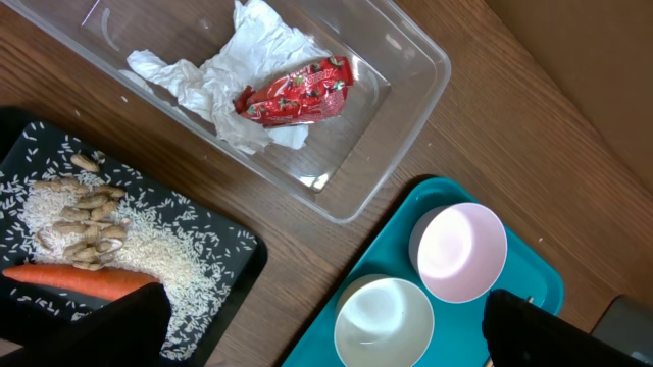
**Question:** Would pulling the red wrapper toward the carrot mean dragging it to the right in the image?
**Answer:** No

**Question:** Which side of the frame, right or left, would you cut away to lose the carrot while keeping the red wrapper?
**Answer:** Left

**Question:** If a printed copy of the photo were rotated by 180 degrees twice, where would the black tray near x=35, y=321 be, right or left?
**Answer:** Left

